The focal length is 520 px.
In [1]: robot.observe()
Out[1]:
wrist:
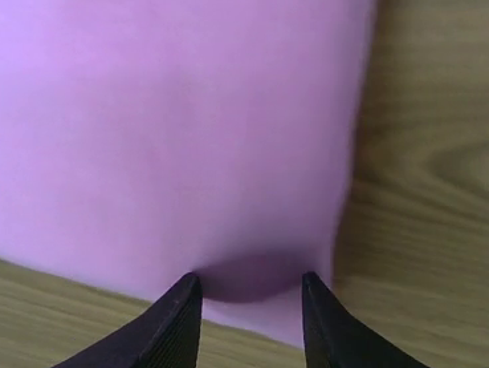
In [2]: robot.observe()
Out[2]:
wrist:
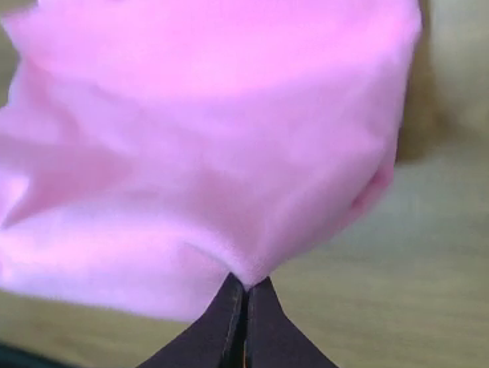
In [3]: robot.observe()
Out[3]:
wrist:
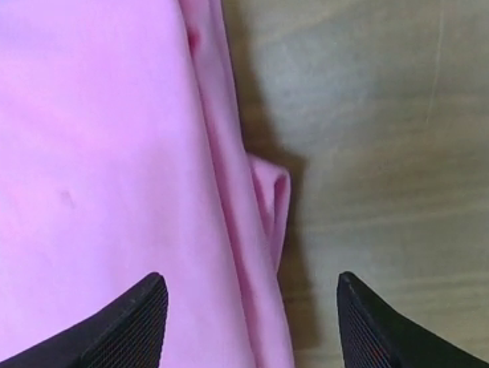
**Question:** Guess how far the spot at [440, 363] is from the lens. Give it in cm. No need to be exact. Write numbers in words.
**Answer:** eight centimetres

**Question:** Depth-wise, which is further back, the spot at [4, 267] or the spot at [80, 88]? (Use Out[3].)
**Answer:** the spot at [4, 267]

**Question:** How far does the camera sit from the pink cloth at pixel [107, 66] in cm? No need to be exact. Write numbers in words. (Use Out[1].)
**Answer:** fourteen centimetres

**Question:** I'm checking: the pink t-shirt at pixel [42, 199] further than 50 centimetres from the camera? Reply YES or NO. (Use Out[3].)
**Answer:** NO

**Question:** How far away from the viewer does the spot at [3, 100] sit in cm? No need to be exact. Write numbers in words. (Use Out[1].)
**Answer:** fifteen centimetres

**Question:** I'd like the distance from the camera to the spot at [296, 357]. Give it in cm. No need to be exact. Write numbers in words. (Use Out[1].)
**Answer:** eighteen centimetres

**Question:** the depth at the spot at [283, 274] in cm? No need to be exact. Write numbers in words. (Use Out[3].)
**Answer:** twenty-one centimetres

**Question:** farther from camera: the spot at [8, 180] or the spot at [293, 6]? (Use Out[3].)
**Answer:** the spot at [8, 180]

